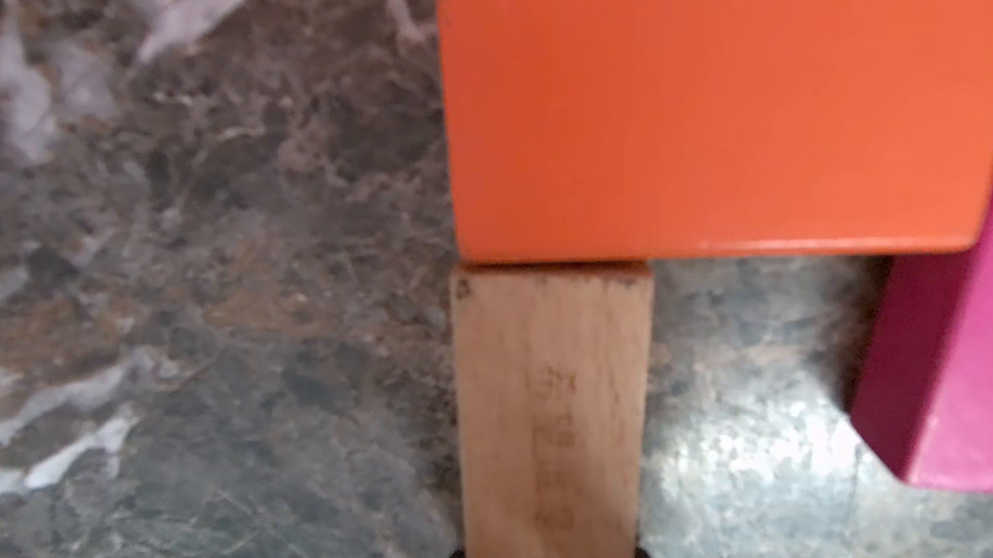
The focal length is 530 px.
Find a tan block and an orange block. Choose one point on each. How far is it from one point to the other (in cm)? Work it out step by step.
Tan block: pixel (552, 439), depth ≈ 7.0 cm
Orange block: pixel (727, 106), depth ≈ 5.6 cm
Gap in the image plane ≈ 4.1 cm
Depth gap = 7.0 − 5.6 = 1.4 cm
Straight-line distance = √(gap in the image plane² + depth gap²) = √(4.1² + 1.4²) = 4.3 cm
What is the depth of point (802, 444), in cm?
8.6
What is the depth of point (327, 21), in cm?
6.8
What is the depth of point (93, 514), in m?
0.10
